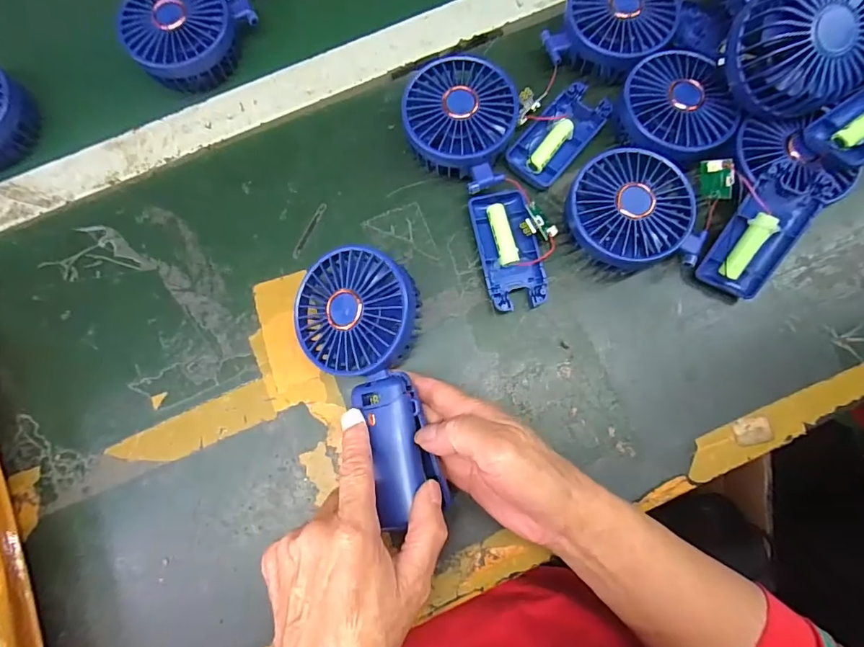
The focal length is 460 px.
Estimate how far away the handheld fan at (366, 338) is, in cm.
31.2
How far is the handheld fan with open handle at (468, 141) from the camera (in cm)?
35.7
